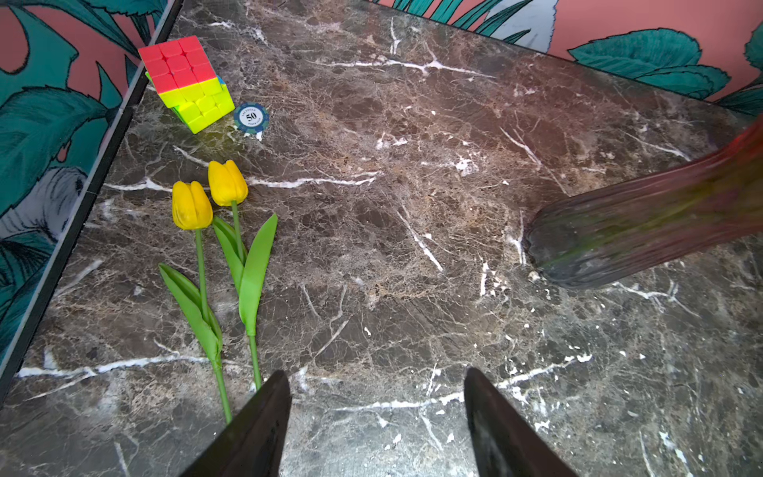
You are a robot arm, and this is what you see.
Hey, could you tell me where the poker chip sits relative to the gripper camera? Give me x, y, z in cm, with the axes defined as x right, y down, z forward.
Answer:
(-15.0, -13.1, 32.3)
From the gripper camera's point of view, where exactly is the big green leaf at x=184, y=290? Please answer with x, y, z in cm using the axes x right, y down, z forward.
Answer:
(-18.0, 5.3, 25.3)
